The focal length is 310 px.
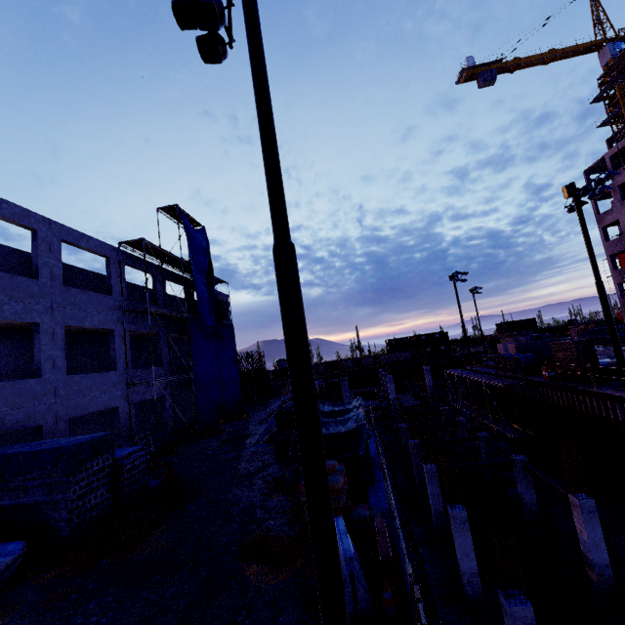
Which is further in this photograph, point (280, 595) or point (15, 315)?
point (15, 315)

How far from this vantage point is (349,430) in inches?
384

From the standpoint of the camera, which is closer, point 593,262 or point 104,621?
point 104,621

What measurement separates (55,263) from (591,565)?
25.8 meters

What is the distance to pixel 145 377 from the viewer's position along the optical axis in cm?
1839

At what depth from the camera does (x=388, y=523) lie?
7.36 metres

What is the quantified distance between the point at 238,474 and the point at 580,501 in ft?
45.5

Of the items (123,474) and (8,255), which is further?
(8,255)

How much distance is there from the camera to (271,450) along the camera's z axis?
15.0m

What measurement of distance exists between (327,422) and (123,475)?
7.04m

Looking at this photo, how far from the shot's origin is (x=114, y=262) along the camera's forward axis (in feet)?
57.3

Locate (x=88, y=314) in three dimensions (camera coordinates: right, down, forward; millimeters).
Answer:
(-10842, 118, 15117)

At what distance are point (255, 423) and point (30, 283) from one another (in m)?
15.2

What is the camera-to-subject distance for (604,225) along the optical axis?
4284cm

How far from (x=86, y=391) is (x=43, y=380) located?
210cm

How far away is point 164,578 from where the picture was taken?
675cm

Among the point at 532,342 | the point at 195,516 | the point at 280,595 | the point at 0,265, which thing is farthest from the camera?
the point at 532,342

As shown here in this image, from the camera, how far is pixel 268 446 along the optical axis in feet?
51.4

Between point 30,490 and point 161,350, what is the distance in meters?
12.3

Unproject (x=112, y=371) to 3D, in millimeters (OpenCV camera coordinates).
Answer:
(-10255, 3034, 16047)

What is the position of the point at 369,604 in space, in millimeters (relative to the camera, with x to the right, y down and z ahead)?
(905, 4617, 4949)

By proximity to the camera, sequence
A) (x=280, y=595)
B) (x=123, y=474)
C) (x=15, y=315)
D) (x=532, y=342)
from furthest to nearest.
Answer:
(x=532, y=342) > (x=15, y=315) > (x=123, y=474) > (x=280, y=595)

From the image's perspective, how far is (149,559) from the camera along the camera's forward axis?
24.7 ft
